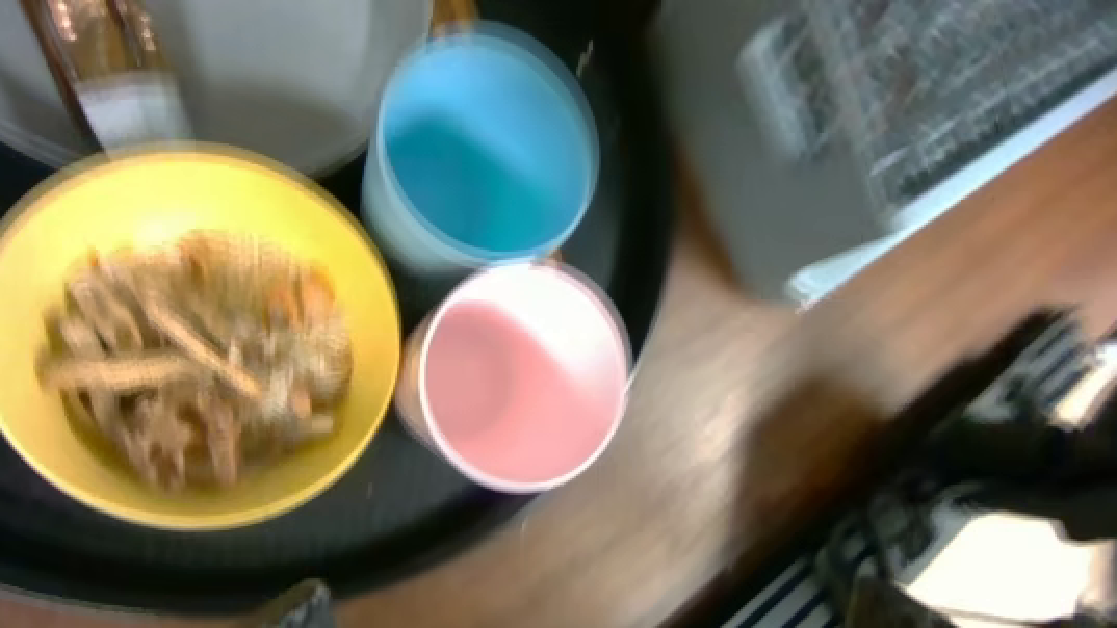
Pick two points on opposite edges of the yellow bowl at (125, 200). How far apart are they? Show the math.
Physical size ~ 12.1 cm
Opposite edges: (167, 152), (199, 529)
Size in the image = sqrt((199 - 167)**2 + (529 - 152)**2) = 378 px
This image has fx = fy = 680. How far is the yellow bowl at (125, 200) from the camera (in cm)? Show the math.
Depth = focal length * physical size / size in the image = 680 * 12.1 / 378 = 21.8 cm
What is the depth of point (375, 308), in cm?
24.9
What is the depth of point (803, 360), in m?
0.416
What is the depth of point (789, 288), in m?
0.371
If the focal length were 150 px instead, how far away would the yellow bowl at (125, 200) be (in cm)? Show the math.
Depth = focal length * physical size / size in the image = 150 * 12.1 / 378 = 4.8 cm
